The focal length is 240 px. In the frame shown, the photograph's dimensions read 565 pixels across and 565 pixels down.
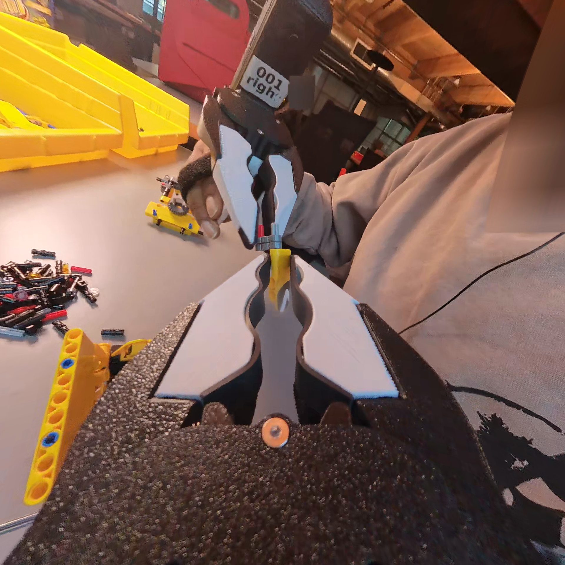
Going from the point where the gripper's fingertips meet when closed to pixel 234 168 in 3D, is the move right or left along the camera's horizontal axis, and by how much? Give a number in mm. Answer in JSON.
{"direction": "left", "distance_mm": 33}

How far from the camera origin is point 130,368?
0.230ft

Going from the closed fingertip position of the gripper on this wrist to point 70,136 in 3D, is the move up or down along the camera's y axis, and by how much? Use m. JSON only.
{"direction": "up", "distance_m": 0.178}

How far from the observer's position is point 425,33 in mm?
4092

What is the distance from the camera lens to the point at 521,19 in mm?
2865

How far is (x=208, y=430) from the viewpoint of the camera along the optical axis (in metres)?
0.05

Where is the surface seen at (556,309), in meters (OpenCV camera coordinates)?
(0.194, 0.019, 0.168)

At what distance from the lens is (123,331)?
203 mm

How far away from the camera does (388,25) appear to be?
463.8cm

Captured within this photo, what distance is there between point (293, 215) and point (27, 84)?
0.46 meters

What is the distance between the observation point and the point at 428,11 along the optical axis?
292.5cm

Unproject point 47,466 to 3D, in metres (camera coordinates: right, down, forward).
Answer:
(-0.091, 0.071, 0.092)

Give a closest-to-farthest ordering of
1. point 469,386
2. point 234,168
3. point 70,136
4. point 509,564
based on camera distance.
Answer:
1. point 509,564
2. point 234,168
3. point 469,386
4. point 70,136

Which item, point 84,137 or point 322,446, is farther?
point 84,137

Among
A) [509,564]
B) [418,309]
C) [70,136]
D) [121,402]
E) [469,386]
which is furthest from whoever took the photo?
[70,136]

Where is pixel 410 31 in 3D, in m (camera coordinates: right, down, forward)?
(2.372, -4.627, 4.378)

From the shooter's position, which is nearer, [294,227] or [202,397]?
[202,397]

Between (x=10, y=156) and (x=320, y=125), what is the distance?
1.32 metres

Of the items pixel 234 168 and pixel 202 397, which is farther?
pixel 234 168

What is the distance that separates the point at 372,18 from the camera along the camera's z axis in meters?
4.72

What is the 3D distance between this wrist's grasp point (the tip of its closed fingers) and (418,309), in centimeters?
17.3

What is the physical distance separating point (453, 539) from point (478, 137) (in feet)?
1.23

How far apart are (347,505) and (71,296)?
254mm

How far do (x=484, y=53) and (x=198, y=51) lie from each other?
4.39 m

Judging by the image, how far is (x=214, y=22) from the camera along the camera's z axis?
77.2cm

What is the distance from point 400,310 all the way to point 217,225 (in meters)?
0.21

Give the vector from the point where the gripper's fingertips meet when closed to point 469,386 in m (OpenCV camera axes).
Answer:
(0.150, 0.098, 0.037)
